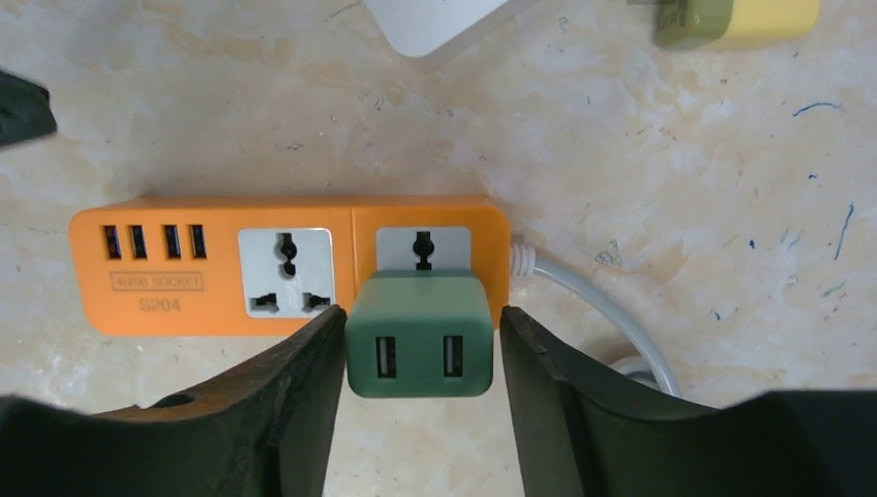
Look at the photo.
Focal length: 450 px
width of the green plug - 4 cm
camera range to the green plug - 12 cm
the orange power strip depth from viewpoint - 16 cm
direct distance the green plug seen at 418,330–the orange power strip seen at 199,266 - 9 cm
